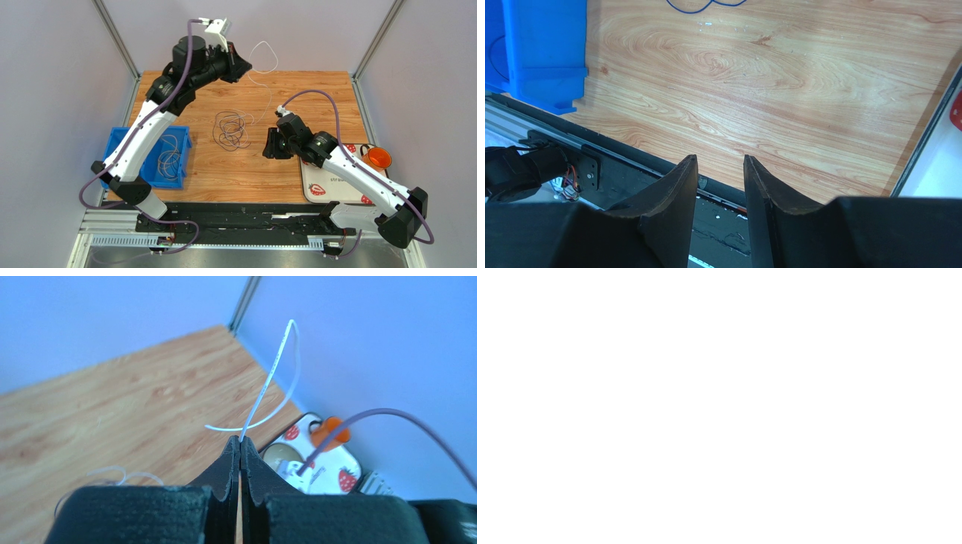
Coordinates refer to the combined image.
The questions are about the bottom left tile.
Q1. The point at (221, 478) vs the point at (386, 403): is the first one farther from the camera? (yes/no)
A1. No.

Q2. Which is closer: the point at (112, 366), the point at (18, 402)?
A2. The point at (18, 402).

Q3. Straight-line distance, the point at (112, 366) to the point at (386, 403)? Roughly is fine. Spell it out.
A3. Seventy-seven centimetres.

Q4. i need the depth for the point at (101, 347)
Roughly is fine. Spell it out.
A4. Sixty-one centimetres.

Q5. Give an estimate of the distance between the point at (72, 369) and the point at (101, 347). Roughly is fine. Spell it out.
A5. Nine centimetres.

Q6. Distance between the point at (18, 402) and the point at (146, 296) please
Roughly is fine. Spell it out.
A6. Thirty-seven centimetres.

